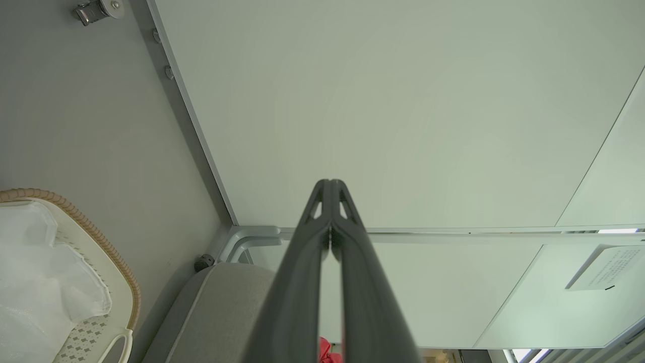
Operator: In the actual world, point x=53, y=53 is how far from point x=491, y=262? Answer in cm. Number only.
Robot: 130.9
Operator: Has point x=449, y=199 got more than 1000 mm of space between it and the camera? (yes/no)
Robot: No
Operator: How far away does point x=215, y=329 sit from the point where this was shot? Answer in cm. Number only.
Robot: 56.5
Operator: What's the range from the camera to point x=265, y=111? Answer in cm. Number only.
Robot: 65.6
